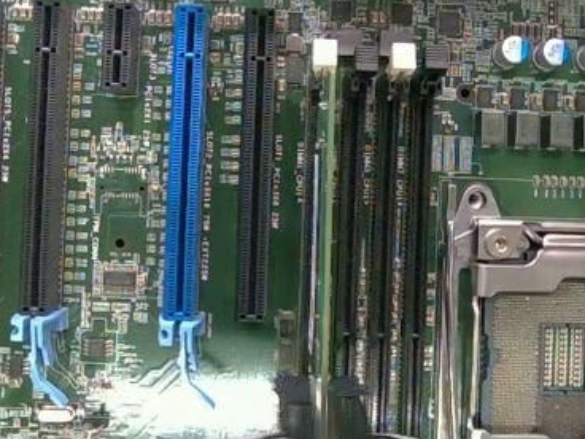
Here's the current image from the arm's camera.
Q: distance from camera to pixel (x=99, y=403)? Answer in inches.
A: 7.5 inches.
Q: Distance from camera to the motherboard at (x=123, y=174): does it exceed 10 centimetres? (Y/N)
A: Y.
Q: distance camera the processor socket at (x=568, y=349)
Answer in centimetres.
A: 19.3 centimetres.
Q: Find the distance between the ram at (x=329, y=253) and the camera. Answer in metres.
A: 0.188 metres.
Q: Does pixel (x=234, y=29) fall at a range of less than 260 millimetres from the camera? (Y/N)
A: Y.
